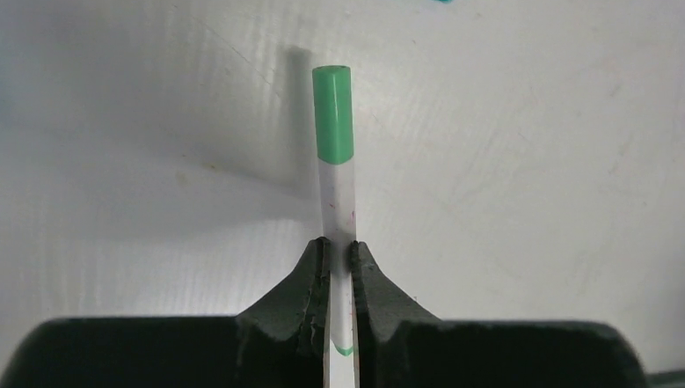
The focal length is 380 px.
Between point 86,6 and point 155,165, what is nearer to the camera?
point 86,6

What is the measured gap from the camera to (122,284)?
14.6cm

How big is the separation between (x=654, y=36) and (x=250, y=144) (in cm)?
21.3

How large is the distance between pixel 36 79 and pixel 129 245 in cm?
6.1

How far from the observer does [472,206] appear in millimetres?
197

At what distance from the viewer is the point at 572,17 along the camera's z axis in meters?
0.172

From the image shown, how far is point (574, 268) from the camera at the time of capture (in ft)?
0.844

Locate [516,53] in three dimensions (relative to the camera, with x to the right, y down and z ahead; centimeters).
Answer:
(7.7, -6.2, 16.9)

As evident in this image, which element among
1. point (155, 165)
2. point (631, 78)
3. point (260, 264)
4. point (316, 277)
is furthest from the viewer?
point (631, 78)

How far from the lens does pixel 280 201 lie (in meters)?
0.156

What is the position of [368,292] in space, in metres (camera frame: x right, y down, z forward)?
(0.006, 0.023, 0.090)

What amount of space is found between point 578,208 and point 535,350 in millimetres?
238

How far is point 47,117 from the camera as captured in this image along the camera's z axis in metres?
0.116

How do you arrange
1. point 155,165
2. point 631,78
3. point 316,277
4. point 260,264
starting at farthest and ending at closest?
point 631,78, point 260,264, point 155,165, point 316,277

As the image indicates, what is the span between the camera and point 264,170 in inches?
5.84

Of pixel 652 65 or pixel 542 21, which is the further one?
pixel 652 65

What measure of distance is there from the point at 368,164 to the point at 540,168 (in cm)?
10.4

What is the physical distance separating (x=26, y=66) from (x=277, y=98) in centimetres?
7.3

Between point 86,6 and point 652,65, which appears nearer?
point 86,6

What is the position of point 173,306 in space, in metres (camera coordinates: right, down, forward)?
(-0.070, 0.047, 0.158)

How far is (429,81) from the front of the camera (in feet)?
0.520

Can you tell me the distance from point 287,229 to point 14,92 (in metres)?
0.099

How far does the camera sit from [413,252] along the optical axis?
19.5cm
